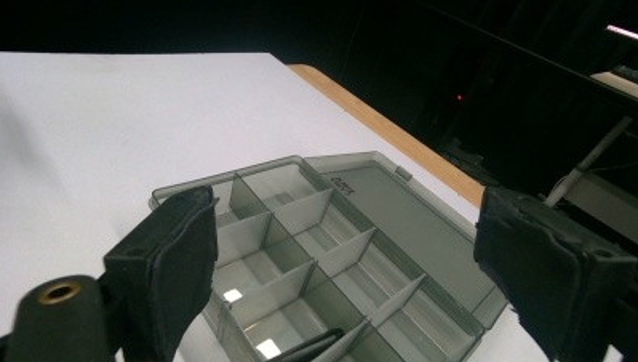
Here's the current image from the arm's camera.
Straight-line distance, the box seen at [330, 231] to the spot at pixel [227, 79]: 297mm.
From the look of it, the spot at pixel [371, 60] is 1672mm from the camera.
Between the spot at pixel [371, 60] and the spot at pixel [341, 183], the distance is 1466mm.
The z-distance from the camera to the box seen at [330, 231] is 304mm.
